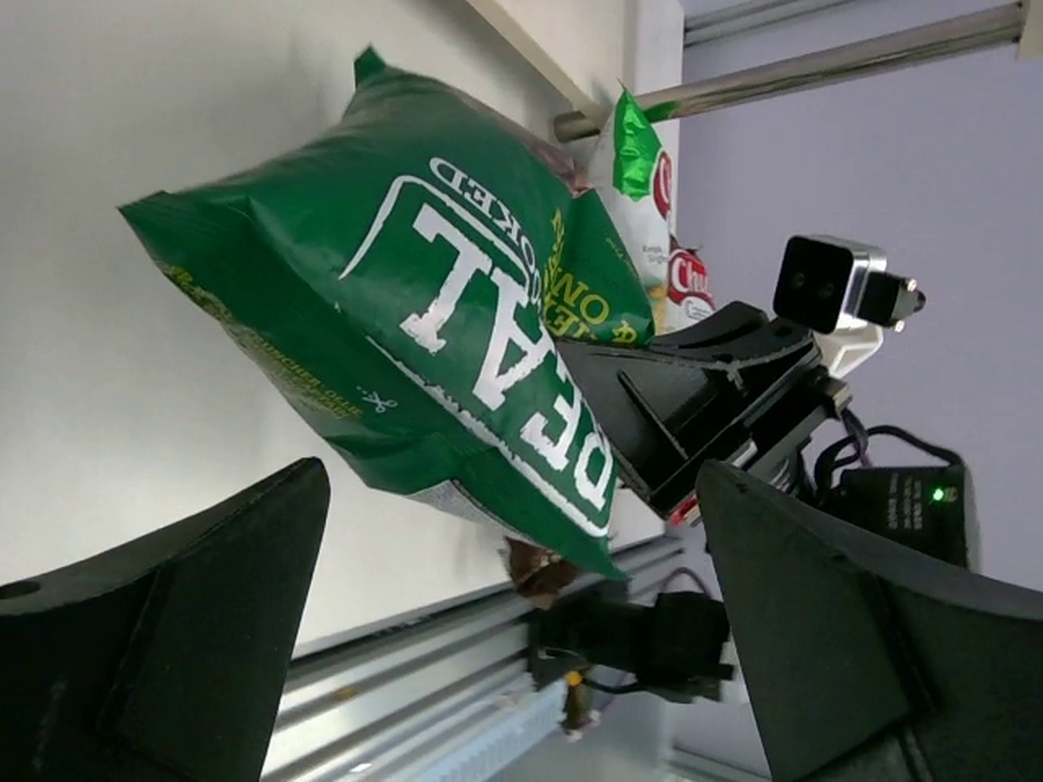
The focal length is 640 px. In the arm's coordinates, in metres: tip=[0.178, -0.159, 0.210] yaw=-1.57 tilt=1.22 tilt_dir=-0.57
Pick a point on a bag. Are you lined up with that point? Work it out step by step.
Bag: at (385, 264)
Where the gripper would land if lowered straight down: (111, 451)
Offset right in the picture ≈ -0.019 m (measured parallel to the ground, though from here the point appears right of the landing spot)
Offset up in the picture ≈ 0.050 m
Picture right, in the arm's axes = (cos(yaw), sin(yaw)) = (cos(-1.57), sin(-1.57)) = (0.001, -1.000)
Picture up, in the arm's axes = (-sin(yaw), cos(yaw)) = (1.000, 0.001)
Move = offset right × picture right + offset up × picture up = -0.019 × (0.001, -1.000) + 0.050 × (1.000, 0.001) = (0.050, 0.019) m
Target = tip + move = (0.178, -0.159) + (0.050, 0.019) = (0.228, -0.140) m
Length of the move = √(0.050² + 0.019²) = 0.053 m
Lined up (within 0.02 m)? 0.053 ≥ 0.02, so no
